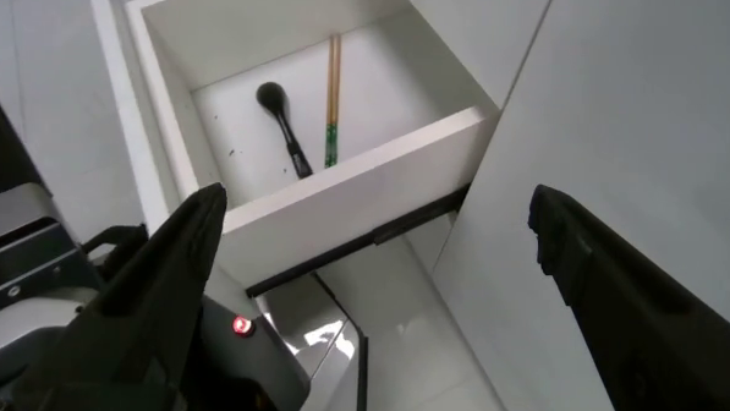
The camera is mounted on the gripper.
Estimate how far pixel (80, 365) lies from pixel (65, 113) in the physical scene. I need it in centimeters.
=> 130.4 cm
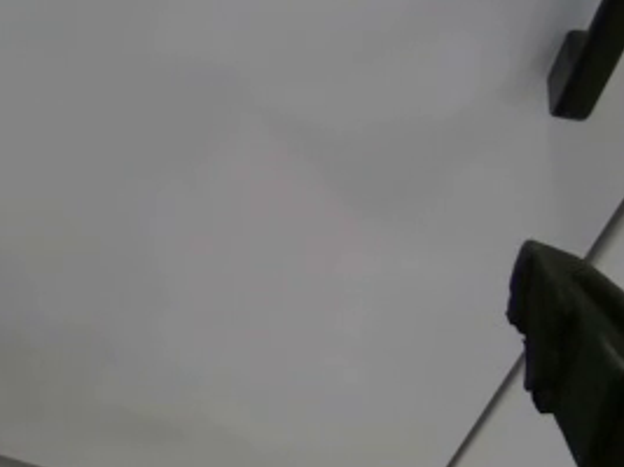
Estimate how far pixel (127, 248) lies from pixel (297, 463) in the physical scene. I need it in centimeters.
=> 22.0 cm
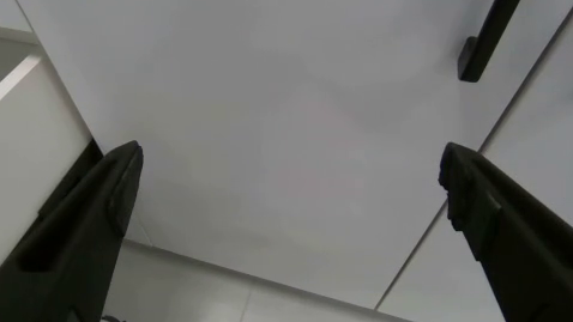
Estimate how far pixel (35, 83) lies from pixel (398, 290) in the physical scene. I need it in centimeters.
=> 51.1 cm
